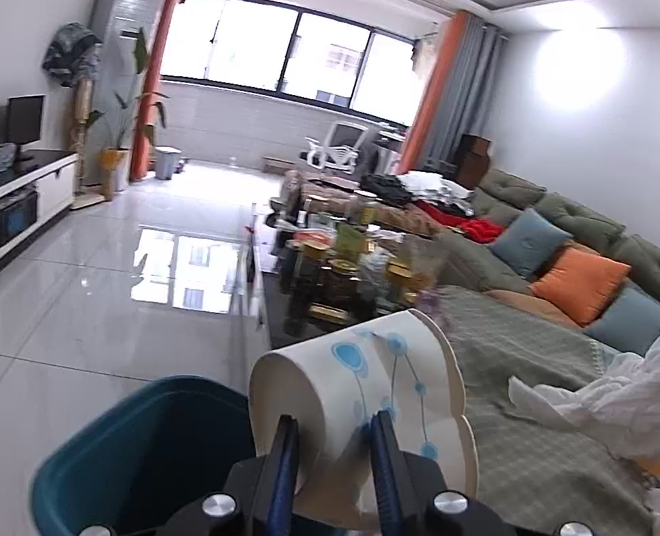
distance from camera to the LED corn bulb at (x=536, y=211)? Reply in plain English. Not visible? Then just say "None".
None

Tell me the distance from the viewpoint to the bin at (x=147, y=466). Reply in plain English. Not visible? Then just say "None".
Looks like 0.30 metres.

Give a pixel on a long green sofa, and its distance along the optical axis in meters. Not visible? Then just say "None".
(x=640, y=264), 1.64 metres

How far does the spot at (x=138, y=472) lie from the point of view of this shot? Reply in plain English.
That's 0.29 metres.

